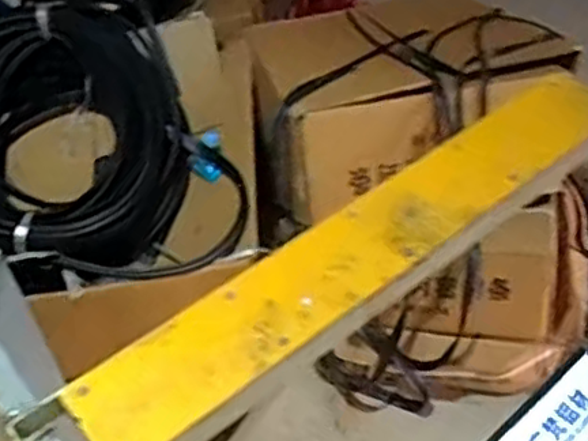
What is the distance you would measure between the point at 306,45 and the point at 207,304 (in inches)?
37.57

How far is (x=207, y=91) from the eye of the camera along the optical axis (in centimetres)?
195.3

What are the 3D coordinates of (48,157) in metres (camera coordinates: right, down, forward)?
(-0.581, -0.153, 1.881)

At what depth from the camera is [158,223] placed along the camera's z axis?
1754 mm

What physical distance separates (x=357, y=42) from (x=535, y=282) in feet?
2.10

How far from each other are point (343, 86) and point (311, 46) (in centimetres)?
26.6

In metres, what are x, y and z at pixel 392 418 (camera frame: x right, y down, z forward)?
(0.231, 0.457, 1.818)

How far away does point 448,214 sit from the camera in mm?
917

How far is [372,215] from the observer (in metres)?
0.91

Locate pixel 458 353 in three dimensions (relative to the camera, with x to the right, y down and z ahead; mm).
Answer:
(370, 297, 1747)

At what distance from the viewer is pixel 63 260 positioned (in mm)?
1632

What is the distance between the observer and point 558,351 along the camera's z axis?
5.583 feet

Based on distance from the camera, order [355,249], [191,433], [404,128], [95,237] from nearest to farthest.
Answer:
[191,433]
[355,249]
[404,128]
[95,237]

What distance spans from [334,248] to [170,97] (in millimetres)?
1108

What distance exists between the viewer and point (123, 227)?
172.5 cm

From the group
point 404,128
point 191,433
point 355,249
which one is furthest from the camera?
point 404,128

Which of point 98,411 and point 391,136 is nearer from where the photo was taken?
point 98,411

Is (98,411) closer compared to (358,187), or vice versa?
(98,411)

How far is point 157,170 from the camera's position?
174.5cm

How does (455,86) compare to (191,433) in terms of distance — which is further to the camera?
(455,86)

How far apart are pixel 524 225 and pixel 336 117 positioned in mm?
473

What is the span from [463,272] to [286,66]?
0.57 m

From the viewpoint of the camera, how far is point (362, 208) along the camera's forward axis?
0.92m
